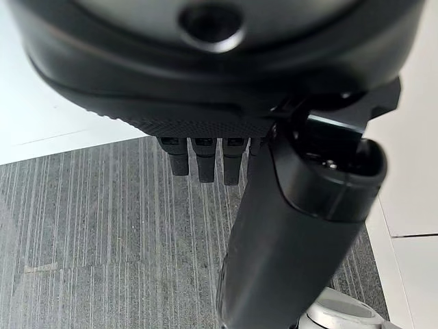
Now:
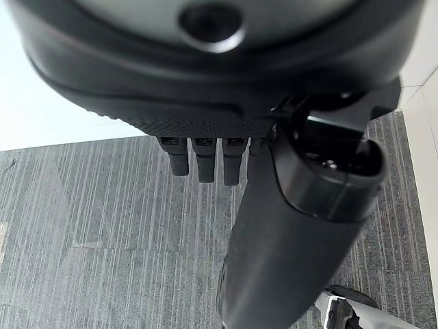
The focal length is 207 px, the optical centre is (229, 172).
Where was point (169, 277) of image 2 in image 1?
[132, 288]
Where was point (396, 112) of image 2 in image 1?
hidden
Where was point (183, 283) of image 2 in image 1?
[148, 291]
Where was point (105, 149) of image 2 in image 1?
[52, 164]
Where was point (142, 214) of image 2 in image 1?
[98, 228]
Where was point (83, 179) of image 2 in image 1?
[30, 199]
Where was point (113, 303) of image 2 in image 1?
[75, 324]
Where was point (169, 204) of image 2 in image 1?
[126, 214]
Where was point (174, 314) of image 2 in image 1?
[141, 324]
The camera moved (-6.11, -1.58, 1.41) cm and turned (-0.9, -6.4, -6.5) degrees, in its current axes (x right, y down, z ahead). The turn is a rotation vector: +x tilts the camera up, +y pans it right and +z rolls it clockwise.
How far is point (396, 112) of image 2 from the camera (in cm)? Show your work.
Same point in image 1: hidden, so can't triangulate
Depth ≈ 55.1 cm
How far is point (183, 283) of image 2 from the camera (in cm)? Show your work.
Same point in image 1: (148, 291)
Lens distortion: small
Without the rotation = (148, 291) rotated by (0.9, 6.4, 6.5) degrees = (162, 274)
Disparity in x = 162 - 183 = -21 px
Pixels from centre = 162 - 229 = -67 px
Depth = (focal length · move right - pixels from centre · move ahead) / disparity = (207 · (-6.11) - (-67) · 1.41) / (-21) = (-1264.77 - (-94.47)) / (-21) = -1170.3 / (-21) = 55.7 cm
